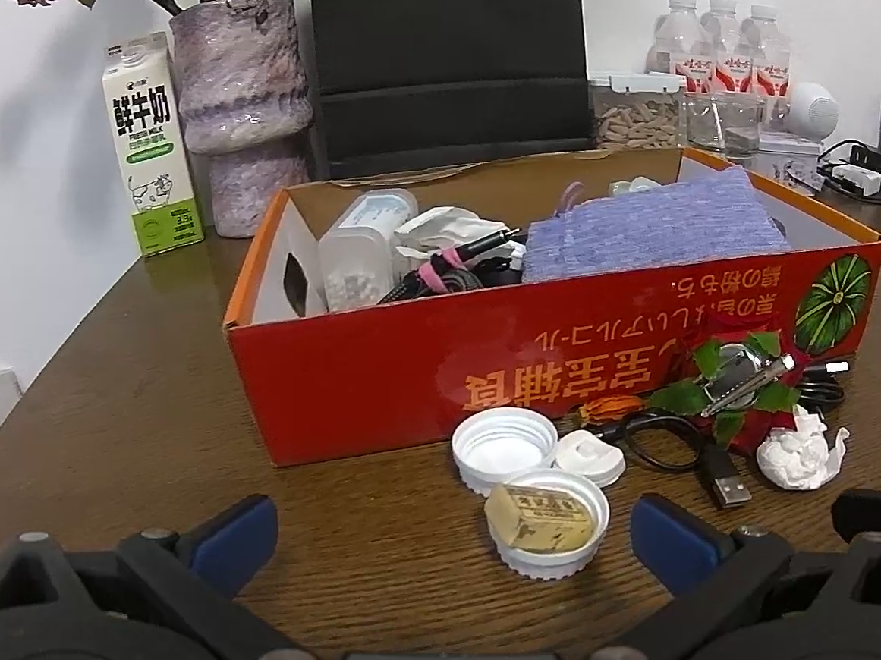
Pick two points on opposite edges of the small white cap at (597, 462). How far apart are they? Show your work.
True size ≈ 2.8 cm
Edge pixels: (557, 442), (620, 474)
Size in the image = √((620 - 557)² + (474 - 442)²) = 71 px
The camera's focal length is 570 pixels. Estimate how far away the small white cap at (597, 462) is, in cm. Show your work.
Depth = focal length × true size / size in the image = 570 × 2.8 / 71 = 22.5 cm
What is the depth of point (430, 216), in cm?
27.5
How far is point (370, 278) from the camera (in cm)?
31.9
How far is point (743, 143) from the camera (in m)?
0.527
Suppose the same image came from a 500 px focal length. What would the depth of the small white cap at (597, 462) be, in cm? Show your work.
Depth = focal length × true size / size in the image = 500 × 2.8 / 71 = 19.7 cm
